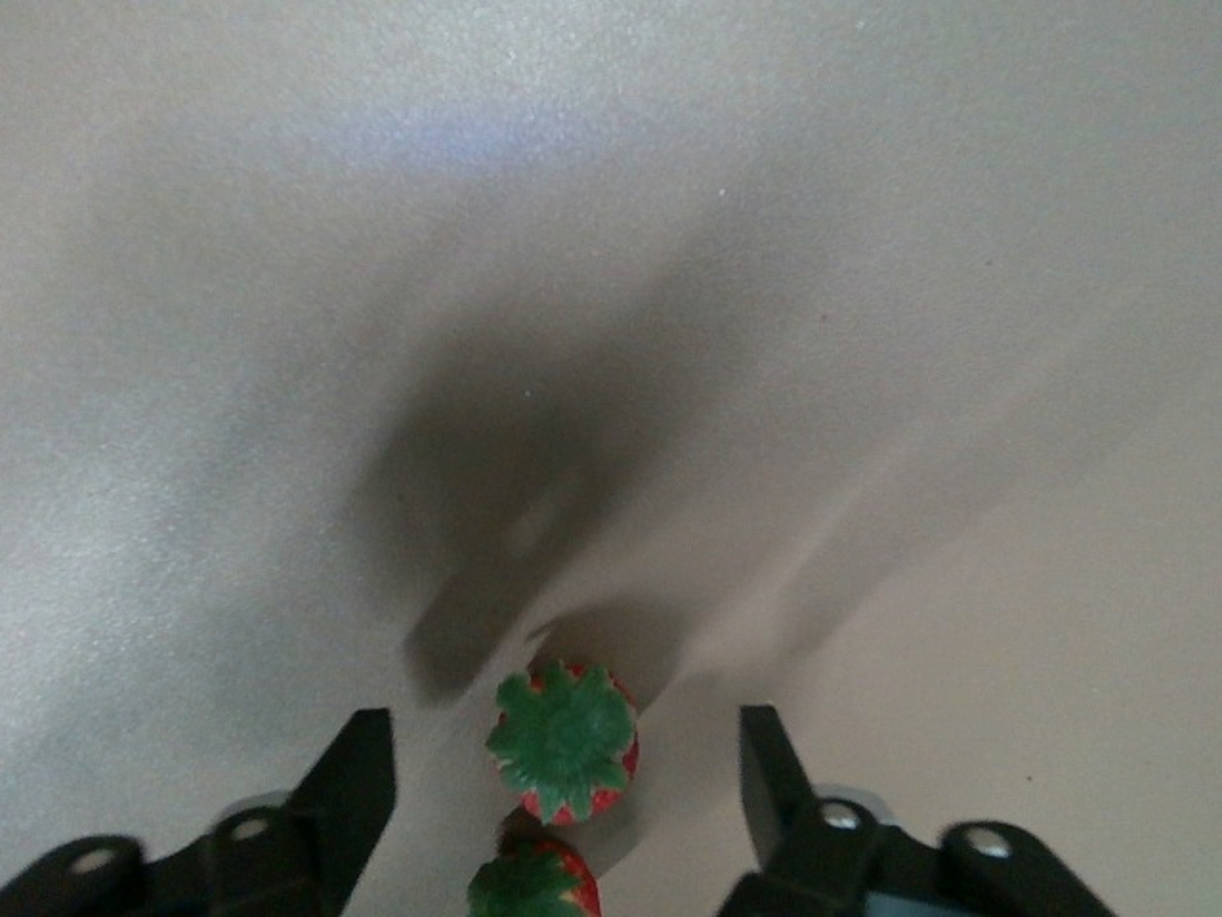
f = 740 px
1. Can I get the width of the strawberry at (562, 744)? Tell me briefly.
The physical width of the strawberry at (562, 744) comes out to 2.9 cm.
